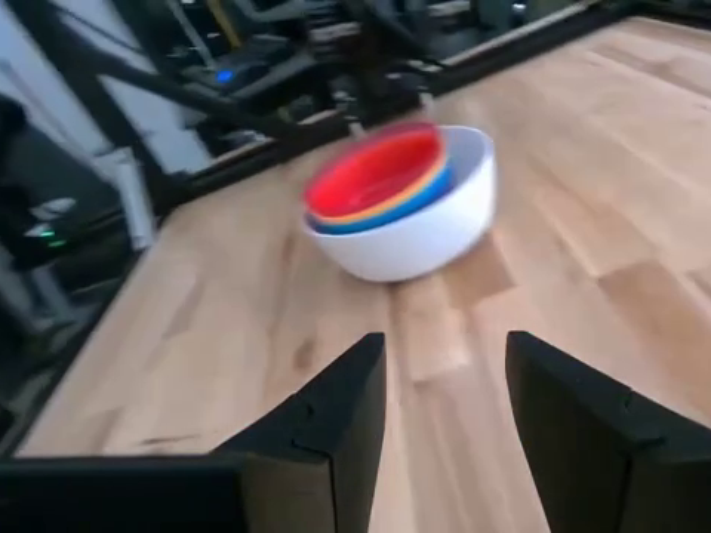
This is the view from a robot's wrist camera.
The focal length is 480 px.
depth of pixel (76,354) 19.6 inches.
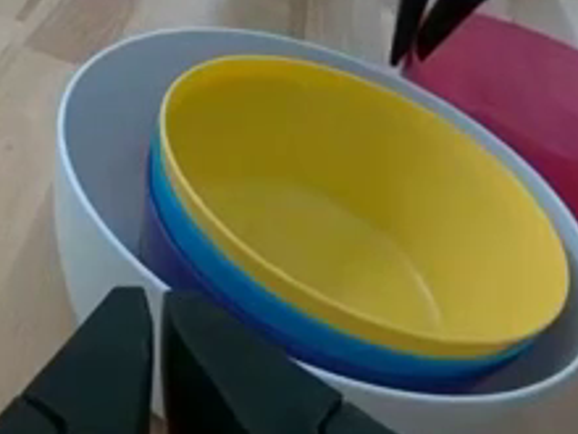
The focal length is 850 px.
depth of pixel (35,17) 15.2 inches.
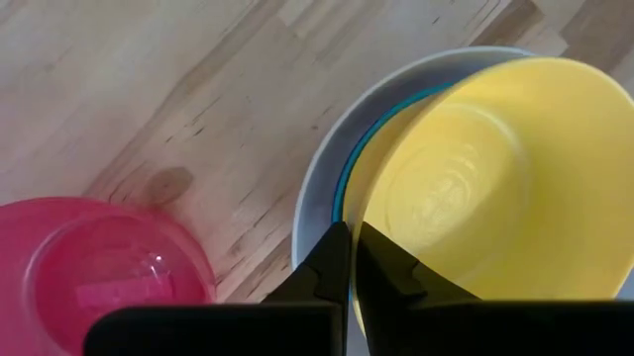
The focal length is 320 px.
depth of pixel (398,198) 5.5 inches.
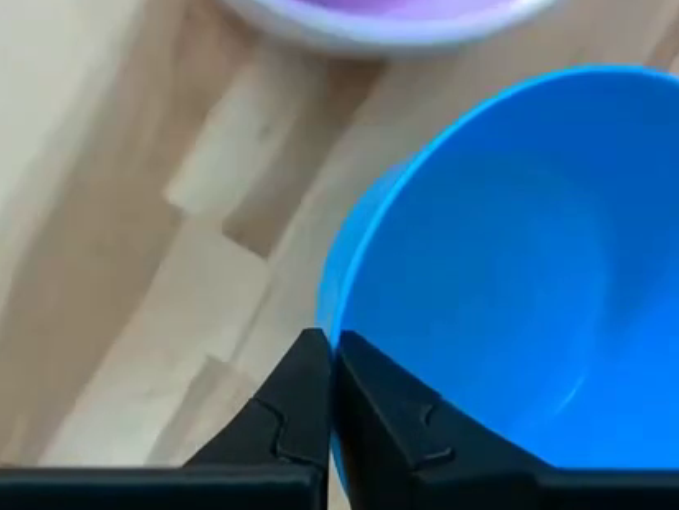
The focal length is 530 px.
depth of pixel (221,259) 7.7 inches.
